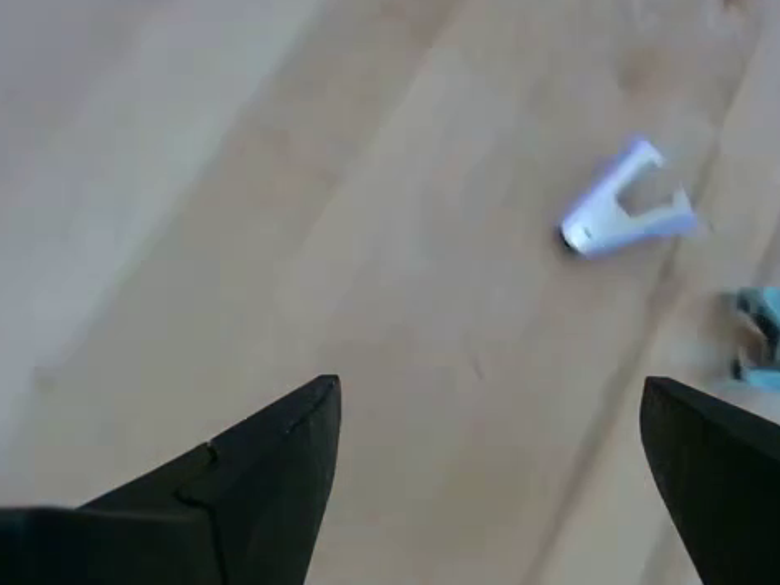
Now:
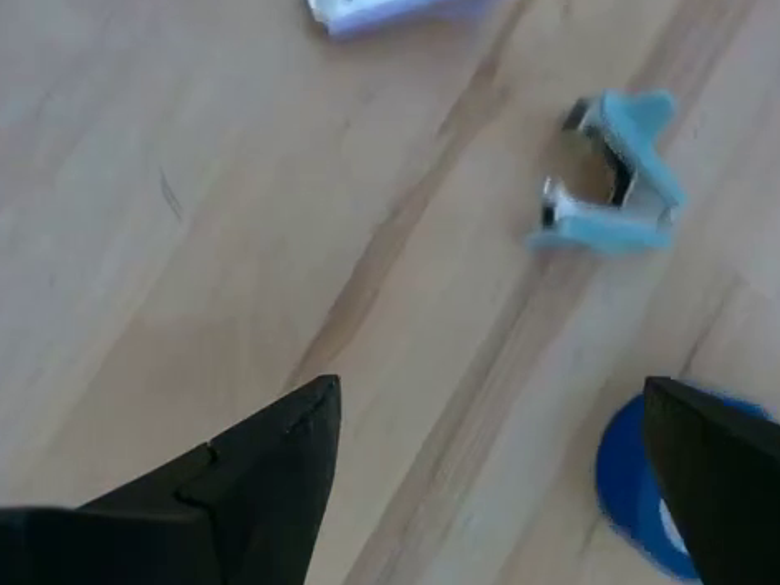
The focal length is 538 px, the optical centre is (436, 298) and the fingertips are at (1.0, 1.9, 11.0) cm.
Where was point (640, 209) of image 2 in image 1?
out of view
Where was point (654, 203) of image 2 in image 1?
out of view
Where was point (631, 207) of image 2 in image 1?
out of view
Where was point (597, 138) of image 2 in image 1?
[757, 316]
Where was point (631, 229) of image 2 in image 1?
out of view
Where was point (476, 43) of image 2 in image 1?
[657, 253]
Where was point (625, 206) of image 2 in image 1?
[777, 359]
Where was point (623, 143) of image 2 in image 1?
[776, 318]
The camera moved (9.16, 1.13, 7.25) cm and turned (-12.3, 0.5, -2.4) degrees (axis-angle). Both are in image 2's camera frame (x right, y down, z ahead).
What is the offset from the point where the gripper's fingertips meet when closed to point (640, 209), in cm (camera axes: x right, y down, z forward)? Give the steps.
Match in image 1: out of view, so can't triangulate
Estimated depth ≈ 17.1 cm
Right of the camera = (x - centre x) · depth / focal length = (640 - 436) · 17.1 / 538 = 6.5 cm
Down from the camera = (y - centre y) · depth / focal length = (209 - 298) · 17.1 / 538 = -2.8 cm
From the fingertips = (right, down, depth) - fingertips = (6.5, -2.8, 17.1) - (1.0, 1.9, 11.0) = (5.5, -4.7, 6.1) cm
Between the fingers? no
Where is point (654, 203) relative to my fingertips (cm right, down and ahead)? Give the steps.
Match in image 1: out of view, so can't triangulate
Estimated depth ≈ 17.1 cm
Right of the camera = (x - centre x) · depth / focal length = (654 - 436) · 17.1 / 538 = 6.9 cm
Down from the camera = (y - centre y) · depth / focal length = (203 - 298) · 17.1 / 538 = -3.0 cm
From the fingertips = (right, down, depth) - fingertips = (6.9, -3.0, 17.1) - (1.0, 1.9, 11.0) = (5.9, -4.9, 6.1) cm
Between the fingers? no
